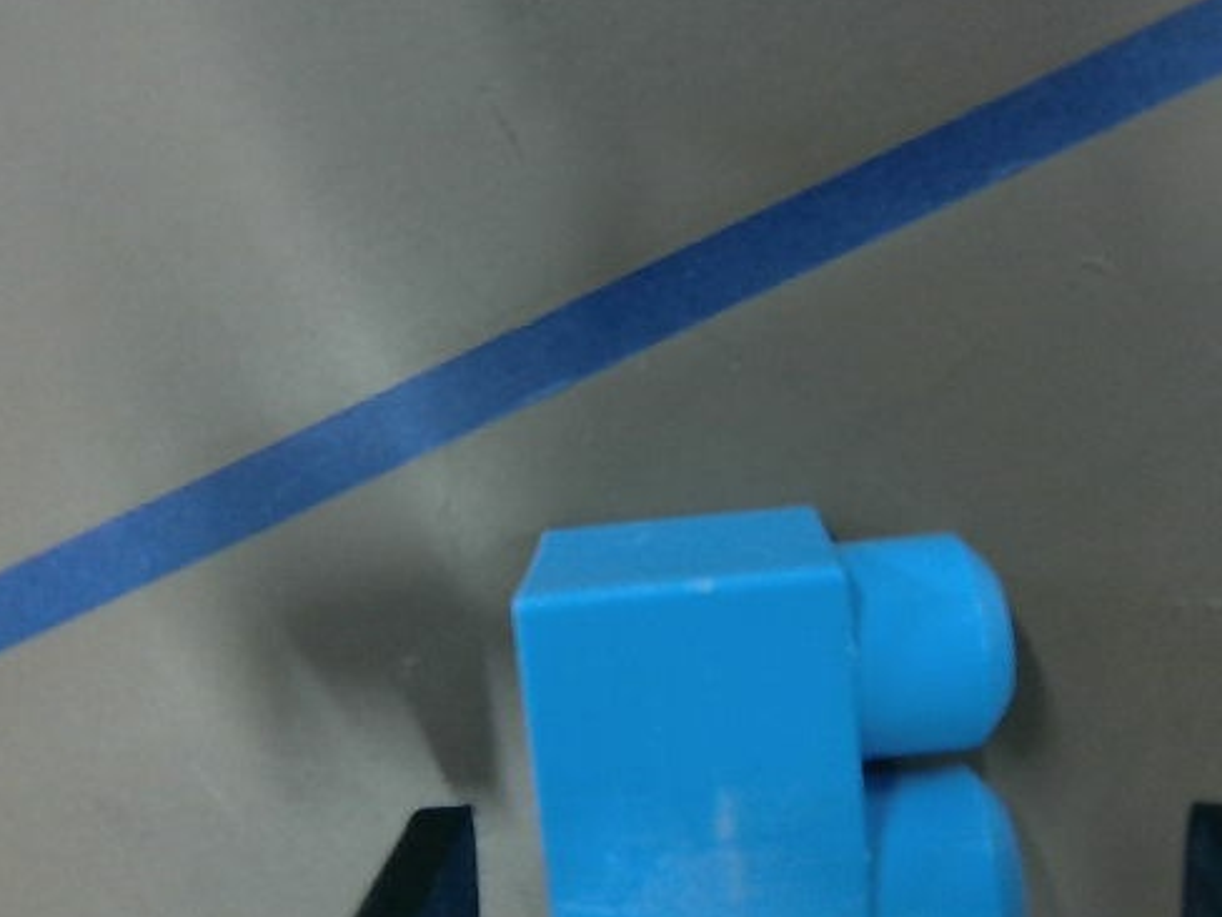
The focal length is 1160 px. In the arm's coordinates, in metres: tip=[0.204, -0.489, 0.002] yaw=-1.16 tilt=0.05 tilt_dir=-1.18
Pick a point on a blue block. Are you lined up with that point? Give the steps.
Blue block: pixel (689, 757)
Going straight down, the gripper lands at: (838, 827)
Error right in the picture ~ -0.019 m
Error up in the picture ~ 0.021 m
Picture right, in the arm's axes = (cos(yaw), sin(yaw)) = (cos(-1.16), sin(-1.16)) = (0.399, -0.917)
Picture up, in the arm's axes = (-sin(yaw), cos(yaw)) = (0.917, 0.399)
Move = error right * picture right + error up * picture up = -0.019 * (0.399, -0.917) + 0.021 * (0.917, 0.399) = (0.012, 0.026) m
Target = tip + move = (0.204, -0.489) + (0.012, 0.026) = (0.216, -0.463) m
Length of the move = sqrt(0.012**2 + 0.026**2) = 0.029 m
Lined up (within 0.02 m)? 0.029 >= 0.02, so no
